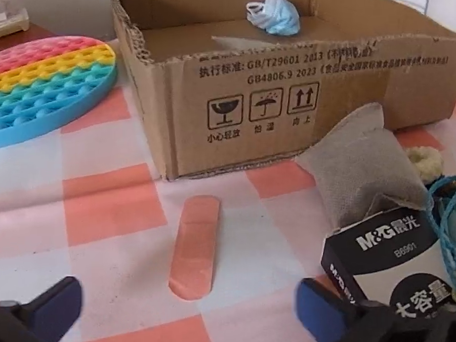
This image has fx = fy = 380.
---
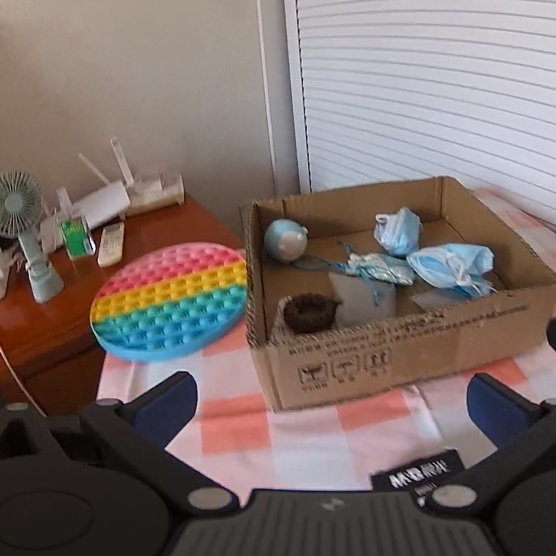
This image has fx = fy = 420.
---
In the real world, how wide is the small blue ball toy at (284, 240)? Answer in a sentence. Width-wise, the small blue ball toy at (284, 240) comes in at 4.7 centimeters.
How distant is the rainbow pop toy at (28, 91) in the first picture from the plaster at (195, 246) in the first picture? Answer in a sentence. The actual distance between the plaster at (195, 246) in the first picture and the rainbow pop toy at (28, 91) in the first picture is close to 21.4 centimeters.
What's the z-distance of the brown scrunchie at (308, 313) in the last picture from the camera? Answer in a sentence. The range from the camera to the brown scrunchie at (308, 313) in the last picture is 38.0 centimeters.
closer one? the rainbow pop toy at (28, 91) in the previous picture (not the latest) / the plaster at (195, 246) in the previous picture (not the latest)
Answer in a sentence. The rainbow pop toy at (28, 91) in the previous picture (not the latest) and the plaster at (195, 246) in the previous picture (not the latest) differ in depth, and the closer of them is the plaster.
